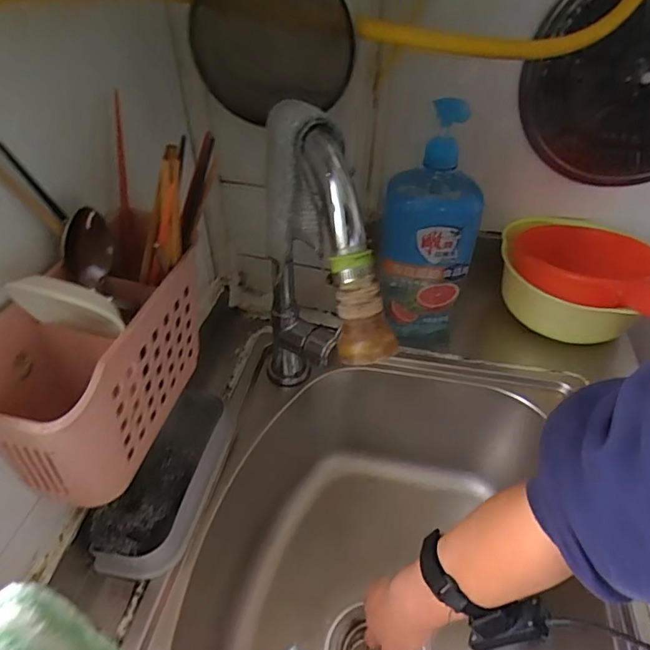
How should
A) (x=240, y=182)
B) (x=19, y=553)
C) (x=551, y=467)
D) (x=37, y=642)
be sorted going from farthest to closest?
(x=240, y=182)
(x=19, y=553)
(x=551, y=467)
(x=37, y=642)

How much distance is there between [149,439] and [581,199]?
0.646m

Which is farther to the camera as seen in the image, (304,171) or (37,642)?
(304,171)

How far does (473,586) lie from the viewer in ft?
1.279

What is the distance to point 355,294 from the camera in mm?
309

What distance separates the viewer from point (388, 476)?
2.278ft

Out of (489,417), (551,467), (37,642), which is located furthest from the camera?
(489,417)

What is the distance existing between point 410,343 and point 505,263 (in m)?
0.164

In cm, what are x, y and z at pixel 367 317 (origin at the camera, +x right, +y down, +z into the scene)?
(2.7, -0.5, 31.3)

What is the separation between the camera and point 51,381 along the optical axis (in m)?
0.351

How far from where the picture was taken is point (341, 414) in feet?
2.348

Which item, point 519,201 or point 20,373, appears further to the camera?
point 519,201

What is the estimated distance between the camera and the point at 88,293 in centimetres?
28.0

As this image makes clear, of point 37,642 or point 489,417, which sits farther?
point 489,417

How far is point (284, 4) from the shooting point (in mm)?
383

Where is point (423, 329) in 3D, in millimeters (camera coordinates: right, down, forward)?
(128, 5, 629)

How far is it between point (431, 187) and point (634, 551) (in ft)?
1.286

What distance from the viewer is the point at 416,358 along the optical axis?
0.614 meters

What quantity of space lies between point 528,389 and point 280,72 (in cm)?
44.2

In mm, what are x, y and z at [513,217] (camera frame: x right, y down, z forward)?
(281, -160, 725)

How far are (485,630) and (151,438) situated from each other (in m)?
0.316

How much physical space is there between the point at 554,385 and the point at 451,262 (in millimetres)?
195

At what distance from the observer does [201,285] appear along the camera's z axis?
0.621 meters
